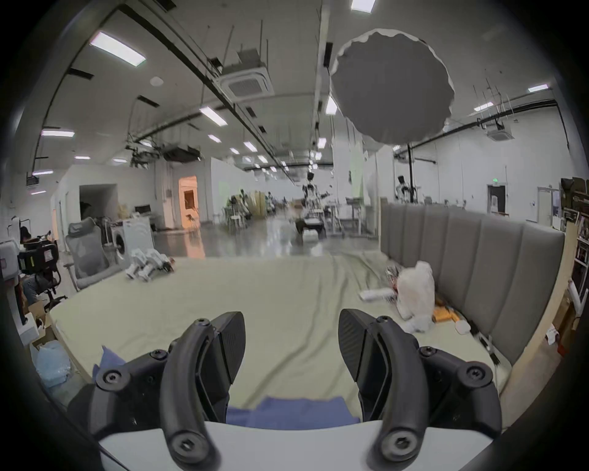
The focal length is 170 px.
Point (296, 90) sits 16.4 ft from the camera.
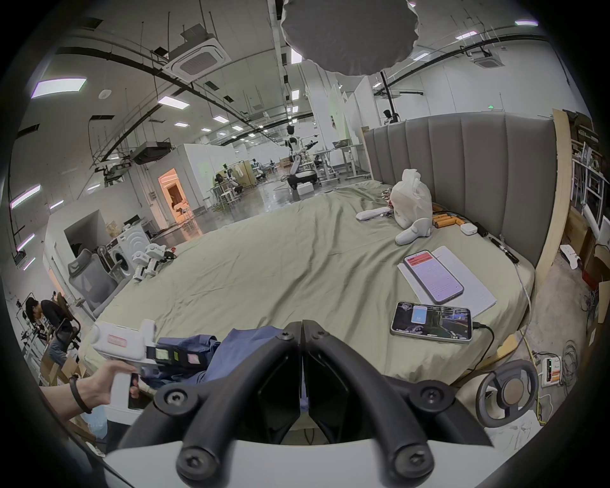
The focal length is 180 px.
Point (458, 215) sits 1.6 ft from the camera.
